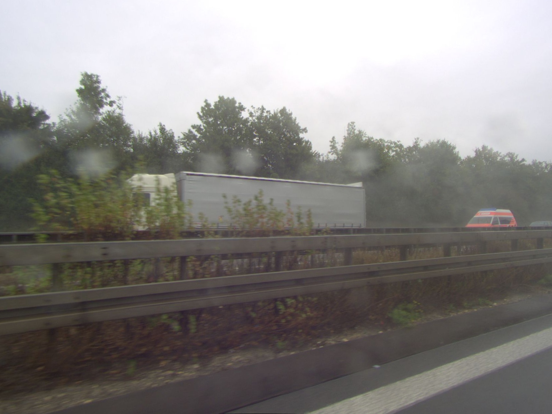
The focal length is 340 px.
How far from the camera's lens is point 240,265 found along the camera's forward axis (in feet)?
14.2

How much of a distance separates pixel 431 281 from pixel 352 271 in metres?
2.16

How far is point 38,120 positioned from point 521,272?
102 feet

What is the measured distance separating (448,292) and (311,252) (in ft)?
9.55

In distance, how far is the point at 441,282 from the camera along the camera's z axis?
20.8 feet

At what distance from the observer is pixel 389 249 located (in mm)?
8301

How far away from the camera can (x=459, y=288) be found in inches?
250

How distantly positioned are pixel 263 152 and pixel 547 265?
30111 millimetres

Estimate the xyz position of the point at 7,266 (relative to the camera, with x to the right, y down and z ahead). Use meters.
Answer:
(-2.43, 0.52, 2.96)

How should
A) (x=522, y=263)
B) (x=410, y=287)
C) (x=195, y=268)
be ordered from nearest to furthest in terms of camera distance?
(x=195, y=268) < (x=410, y=287) < (x=522, y=263)

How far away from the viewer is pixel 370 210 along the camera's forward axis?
83.0 ft

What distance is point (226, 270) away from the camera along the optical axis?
4318mm

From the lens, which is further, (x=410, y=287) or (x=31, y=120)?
(x=31, y=120)

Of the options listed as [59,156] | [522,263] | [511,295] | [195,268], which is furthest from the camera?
[59,156]

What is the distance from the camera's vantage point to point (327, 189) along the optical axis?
23.4 metres

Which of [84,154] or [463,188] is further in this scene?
[463,188]

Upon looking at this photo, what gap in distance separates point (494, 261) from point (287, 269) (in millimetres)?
5293

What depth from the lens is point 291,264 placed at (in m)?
4.83

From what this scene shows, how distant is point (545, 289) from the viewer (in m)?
7.18

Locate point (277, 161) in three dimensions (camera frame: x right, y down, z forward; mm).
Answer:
(162, -4514, 35165)

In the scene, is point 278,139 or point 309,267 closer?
point 309,267

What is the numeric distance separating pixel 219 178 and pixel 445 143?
4451cm

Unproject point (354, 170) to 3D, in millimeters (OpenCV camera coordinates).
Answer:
(9477, -4194, 41588)
